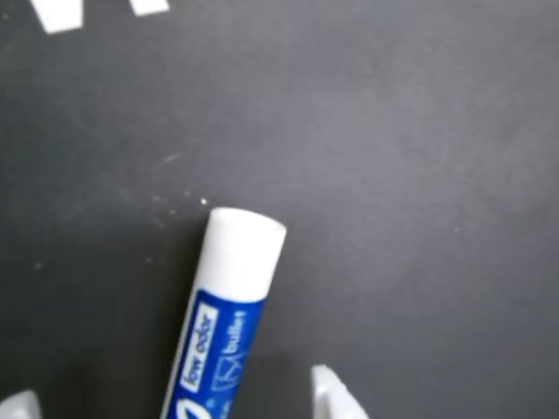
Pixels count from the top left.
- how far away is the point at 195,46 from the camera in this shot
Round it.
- 9 centimeters
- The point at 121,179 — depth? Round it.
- 9 centimeters
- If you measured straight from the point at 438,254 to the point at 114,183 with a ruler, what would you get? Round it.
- 9 centimeters
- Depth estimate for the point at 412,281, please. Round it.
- 10 centimeters
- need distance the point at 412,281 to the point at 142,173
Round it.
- 8 centimeters
